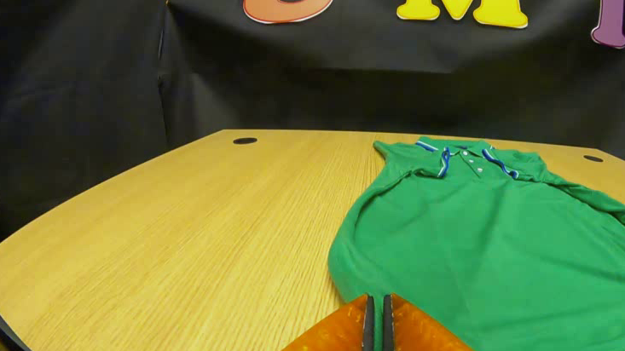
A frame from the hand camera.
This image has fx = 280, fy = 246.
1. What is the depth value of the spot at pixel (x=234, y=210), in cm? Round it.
30cm
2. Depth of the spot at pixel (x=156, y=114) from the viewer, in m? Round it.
0.78m
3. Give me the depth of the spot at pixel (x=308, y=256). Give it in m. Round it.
0.22m
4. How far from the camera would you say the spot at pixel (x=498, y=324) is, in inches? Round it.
5in
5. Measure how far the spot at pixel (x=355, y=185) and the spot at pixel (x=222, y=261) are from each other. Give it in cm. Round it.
21cm
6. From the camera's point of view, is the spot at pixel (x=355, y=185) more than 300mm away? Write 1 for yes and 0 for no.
1
